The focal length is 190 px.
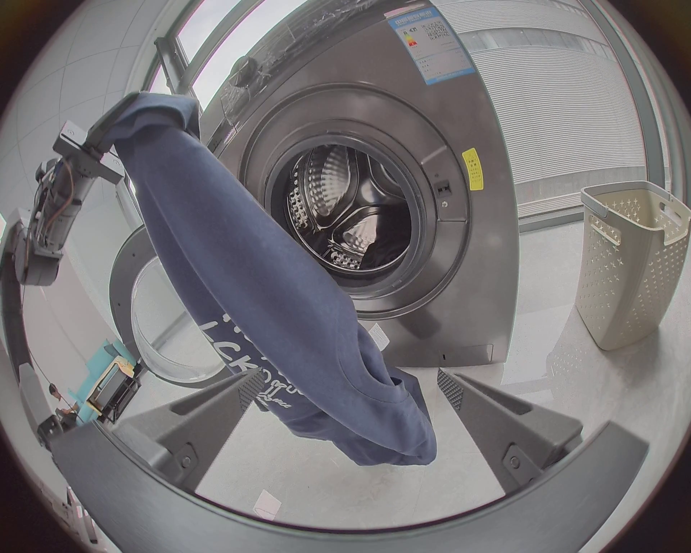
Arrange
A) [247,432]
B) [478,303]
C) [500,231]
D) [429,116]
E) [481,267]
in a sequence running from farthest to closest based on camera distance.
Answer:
[247,432] → [478,303] → [481,267] → [500,231] → [429,116]

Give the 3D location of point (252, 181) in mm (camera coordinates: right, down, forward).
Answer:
(-190, -192, 332)

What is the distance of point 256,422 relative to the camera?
1.776ft

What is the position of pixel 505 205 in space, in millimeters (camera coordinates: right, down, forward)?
(216, -97, 197)

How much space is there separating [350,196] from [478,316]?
48.6cm

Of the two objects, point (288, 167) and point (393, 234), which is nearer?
point (288, 167)

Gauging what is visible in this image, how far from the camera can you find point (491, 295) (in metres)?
0.281

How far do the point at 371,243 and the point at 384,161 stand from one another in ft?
1.267

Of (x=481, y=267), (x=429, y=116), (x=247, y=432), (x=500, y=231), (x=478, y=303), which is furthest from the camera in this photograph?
(x=247, y=432)

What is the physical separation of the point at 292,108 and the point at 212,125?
7.74 inches

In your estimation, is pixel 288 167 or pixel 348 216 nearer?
pixel 288 167

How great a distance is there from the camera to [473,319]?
32.5 cm

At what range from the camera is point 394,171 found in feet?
0.777

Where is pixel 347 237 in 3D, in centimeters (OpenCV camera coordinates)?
(0.6, -14.3, 68.1)

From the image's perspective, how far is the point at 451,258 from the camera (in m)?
0.279

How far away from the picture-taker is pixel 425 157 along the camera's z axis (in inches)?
8.37

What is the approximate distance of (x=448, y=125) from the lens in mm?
172

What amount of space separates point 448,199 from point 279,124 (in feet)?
0.951

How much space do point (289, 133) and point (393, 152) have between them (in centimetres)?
17.2

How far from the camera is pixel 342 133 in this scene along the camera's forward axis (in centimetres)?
22.8

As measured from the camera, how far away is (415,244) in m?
0.291

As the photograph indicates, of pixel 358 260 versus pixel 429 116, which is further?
pixel 358 260

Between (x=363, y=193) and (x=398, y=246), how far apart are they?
0.212 meters
